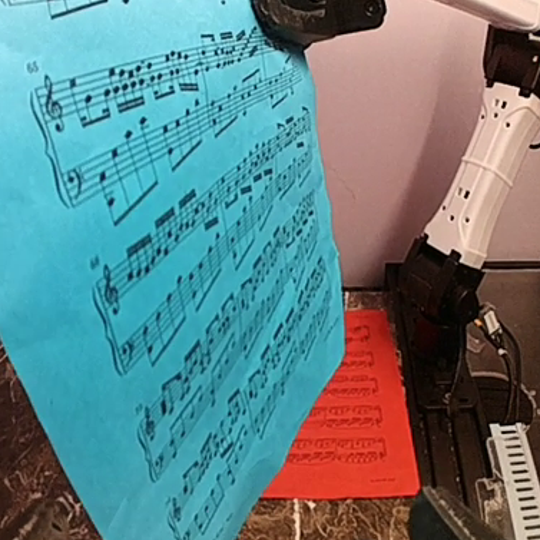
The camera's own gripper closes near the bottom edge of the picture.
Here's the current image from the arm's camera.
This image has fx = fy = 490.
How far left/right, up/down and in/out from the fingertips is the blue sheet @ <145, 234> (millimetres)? left: 23, up: 47, forward: 43
